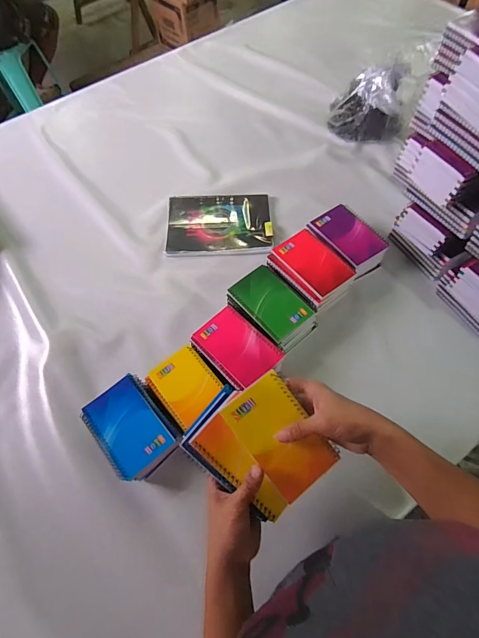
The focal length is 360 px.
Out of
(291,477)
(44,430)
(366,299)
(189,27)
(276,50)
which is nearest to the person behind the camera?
(291,477)

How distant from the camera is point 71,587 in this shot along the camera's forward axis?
19.04 inches

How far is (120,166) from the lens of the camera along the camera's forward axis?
851 millimetres

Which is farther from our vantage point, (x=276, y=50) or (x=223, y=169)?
(x=276, y=50)

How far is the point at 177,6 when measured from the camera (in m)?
1.850

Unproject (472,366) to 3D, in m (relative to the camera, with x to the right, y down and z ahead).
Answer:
(0.385, 0.078, 0.594)

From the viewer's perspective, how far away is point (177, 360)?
0.576 m

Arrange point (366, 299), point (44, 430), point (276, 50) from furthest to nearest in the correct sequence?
point (276, 50)
point (366, 299)
point (44, 430)

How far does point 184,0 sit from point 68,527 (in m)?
2.299

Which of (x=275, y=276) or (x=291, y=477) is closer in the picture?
(x=291, y=477)

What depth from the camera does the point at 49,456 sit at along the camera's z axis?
0.556 metres

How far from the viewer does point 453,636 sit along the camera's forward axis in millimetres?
210

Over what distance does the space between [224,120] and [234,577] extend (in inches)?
37.71

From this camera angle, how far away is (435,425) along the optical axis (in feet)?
1.779

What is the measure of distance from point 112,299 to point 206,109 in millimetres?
595

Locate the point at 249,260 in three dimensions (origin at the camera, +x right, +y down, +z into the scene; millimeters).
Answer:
(19, -116, 712)

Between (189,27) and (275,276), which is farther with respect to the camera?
(189,27)

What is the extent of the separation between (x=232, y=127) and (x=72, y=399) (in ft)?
2.452

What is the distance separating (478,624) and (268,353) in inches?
15.15

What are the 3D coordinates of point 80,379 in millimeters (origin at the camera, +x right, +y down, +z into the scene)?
(-271, 103, 613)

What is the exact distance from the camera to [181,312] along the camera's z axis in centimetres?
67.1

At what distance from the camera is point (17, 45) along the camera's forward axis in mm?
1570

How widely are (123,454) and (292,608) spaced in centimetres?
29.6
